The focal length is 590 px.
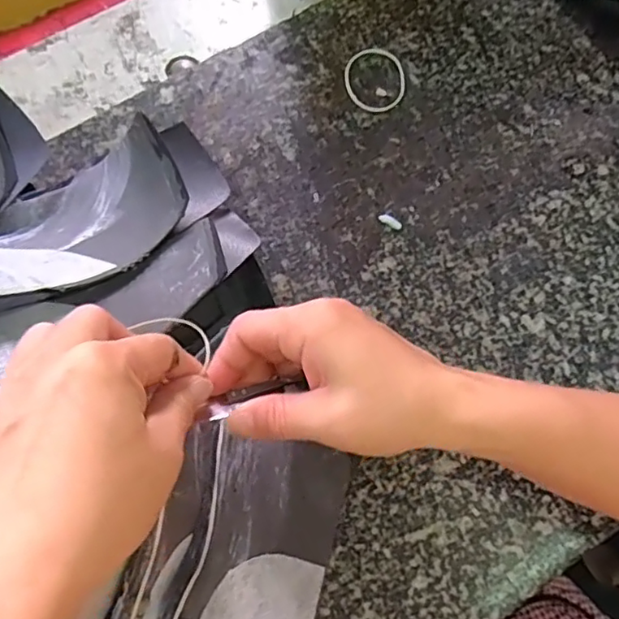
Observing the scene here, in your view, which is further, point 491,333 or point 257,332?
point 491,333

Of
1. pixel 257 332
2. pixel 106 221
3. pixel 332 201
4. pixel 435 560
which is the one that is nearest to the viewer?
pixel 257 332

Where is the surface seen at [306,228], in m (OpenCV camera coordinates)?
(-0.002, -0.050, 0.368)

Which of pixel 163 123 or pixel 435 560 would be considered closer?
pixel 435 560

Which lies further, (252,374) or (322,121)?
(322,121)

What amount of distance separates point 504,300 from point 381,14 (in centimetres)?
22.8

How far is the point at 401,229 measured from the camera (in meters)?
0.368

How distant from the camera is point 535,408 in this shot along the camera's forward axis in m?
0.247

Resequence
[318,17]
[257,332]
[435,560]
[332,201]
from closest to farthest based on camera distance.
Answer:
[257,332], [435,560], [332,201], [318,17]

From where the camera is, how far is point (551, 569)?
0.304 meters

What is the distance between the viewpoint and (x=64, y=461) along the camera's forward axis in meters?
0.175

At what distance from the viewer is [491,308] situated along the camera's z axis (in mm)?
352

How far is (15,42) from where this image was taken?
0.439m

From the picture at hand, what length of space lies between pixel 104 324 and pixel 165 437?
0.057 metres

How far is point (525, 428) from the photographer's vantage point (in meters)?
0.246

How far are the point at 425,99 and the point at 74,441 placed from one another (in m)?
0.323

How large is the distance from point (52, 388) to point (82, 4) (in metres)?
0.383

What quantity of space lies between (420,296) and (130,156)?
0.190 m

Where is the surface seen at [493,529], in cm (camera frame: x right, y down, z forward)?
(9.7, 11.6, 31.0)

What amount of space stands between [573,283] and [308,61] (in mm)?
230

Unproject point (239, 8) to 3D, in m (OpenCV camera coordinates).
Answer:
(-0.054, -0.231, 0.452)

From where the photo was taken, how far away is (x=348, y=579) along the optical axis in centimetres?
30.2

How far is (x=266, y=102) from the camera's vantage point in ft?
1.304
